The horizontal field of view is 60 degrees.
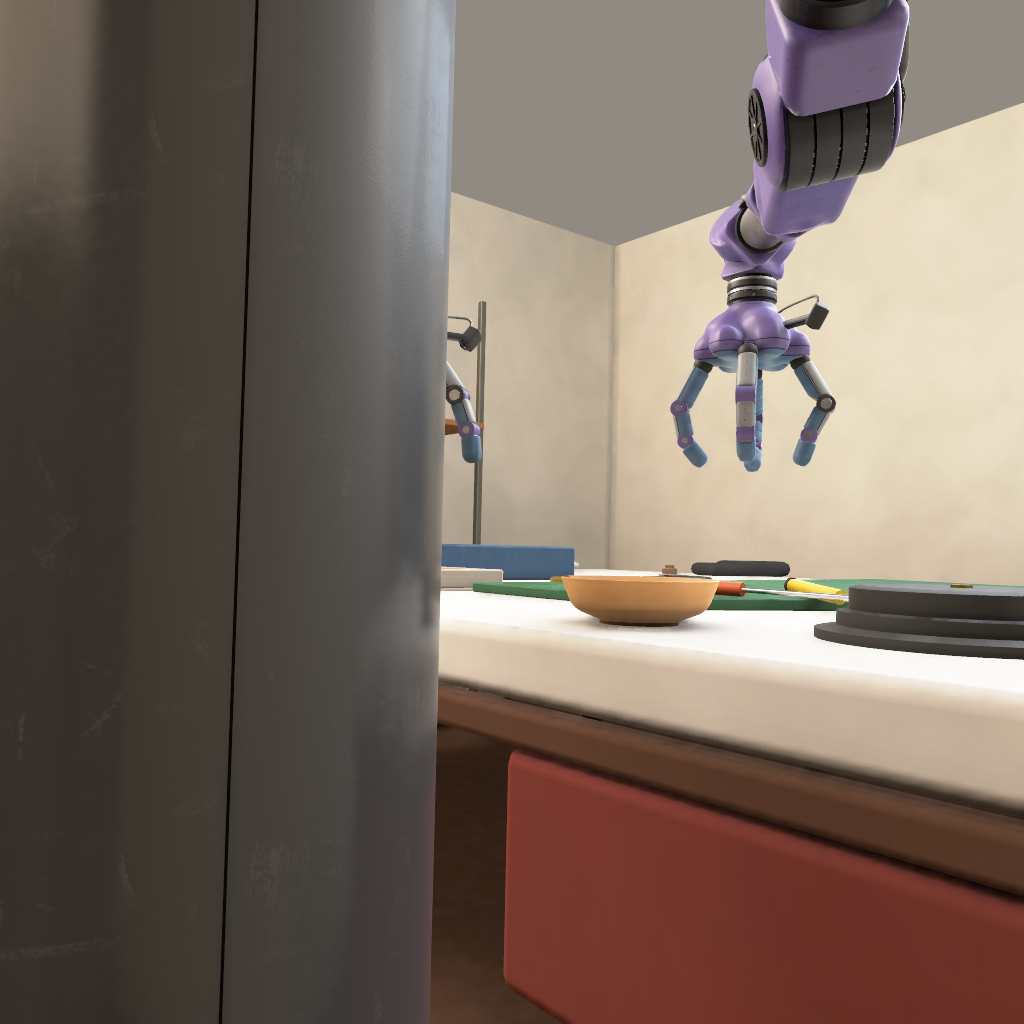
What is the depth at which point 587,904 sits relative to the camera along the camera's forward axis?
0.808 metres

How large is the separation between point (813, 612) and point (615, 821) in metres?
0.645

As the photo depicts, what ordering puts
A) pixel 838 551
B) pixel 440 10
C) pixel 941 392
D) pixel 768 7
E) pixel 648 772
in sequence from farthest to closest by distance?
pixel 838 551 → pixel 941 392 → pixel 648 772 → pixel 768 7 → pixel 440 10

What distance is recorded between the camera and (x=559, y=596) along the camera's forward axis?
57.24 inches

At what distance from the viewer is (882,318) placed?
3.965 meters

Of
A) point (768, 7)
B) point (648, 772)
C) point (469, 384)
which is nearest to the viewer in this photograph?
point (768, 7)

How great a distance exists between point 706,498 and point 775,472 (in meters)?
0.441

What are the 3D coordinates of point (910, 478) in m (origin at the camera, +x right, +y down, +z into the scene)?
(1.735, -0.146, 3.832)

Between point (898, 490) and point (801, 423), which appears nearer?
point (898, 490)

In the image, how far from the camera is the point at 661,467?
4946 millimetres

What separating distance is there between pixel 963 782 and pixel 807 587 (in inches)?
31.55

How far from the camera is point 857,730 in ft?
2.077

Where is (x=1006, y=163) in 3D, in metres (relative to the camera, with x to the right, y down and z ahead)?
(2.011, -1.417, 3.580)

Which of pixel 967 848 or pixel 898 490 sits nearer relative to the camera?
pixel 967 848

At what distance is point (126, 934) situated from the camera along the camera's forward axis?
0.197m

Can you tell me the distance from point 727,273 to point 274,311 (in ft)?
3.141

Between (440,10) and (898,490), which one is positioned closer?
(440,10)

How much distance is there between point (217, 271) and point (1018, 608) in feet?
2.567

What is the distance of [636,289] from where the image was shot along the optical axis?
5.158 meters

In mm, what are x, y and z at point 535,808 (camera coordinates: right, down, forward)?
(23, 293, 870)

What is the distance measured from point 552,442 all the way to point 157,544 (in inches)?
188.47

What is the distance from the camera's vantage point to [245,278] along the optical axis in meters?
0.210

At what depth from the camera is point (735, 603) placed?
1.307 m
